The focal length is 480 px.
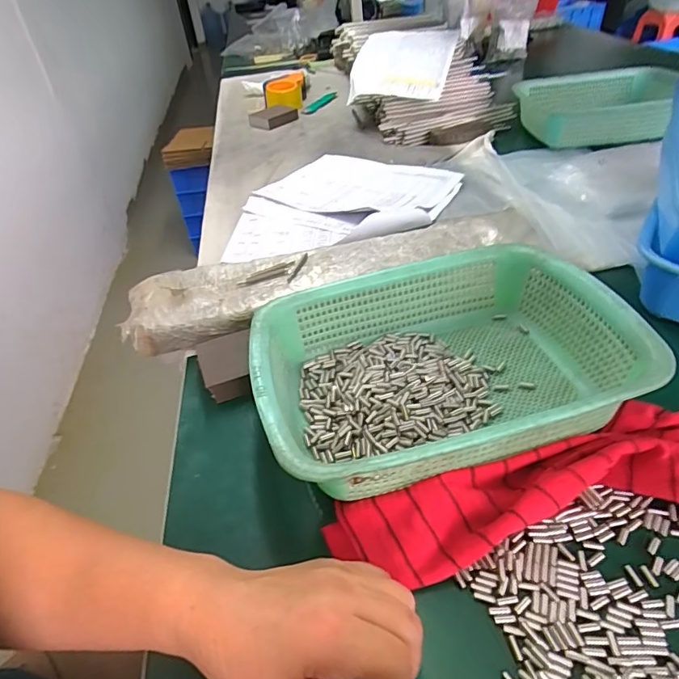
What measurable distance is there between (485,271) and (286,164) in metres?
0.578

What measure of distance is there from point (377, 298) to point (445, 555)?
0.249m

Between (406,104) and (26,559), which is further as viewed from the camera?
(406,104)

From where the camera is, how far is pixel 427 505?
339 mm

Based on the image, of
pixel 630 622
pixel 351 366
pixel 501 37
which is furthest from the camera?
pixel 501 37

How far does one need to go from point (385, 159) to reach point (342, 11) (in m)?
1.167

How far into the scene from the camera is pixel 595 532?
332 mm

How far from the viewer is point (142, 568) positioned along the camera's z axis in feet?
0.947

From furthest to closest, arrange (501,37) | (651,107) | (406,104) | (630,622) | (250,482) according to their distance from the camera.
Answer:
(501,37), (406,104), (651,107), (250,482), (630,622)

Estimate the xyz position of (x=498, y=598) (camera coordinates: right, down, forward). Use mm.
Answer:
(102, 166, 306)

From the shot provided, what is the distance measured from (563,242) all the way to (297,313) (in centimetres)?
40.2

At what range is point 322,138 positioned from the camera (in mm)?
1038

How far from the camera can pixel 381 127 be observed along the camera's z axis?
991 mm

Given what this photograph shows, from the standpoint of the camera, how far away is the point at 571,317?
43.7 centimetres

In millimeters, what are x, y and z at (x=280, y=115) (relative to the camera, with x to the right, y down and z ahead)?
(-143, -539, 1150)

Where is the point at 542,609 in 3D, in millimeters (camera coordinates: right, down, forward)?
(127, 168, 299)

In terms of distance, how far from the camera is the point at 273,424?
333 mm

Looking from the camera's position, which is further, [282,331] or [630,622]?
[282,331]

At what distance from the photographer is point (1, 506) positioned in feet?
1.078

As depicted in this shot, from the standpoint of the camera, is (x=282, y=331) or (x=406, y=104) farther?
(x=406, y=104)

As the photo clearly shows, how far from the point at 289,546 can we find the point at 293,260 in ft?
1.103

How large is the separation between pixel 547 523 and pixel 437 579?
0.090 meters

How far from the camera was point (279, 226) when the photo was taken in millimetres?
728
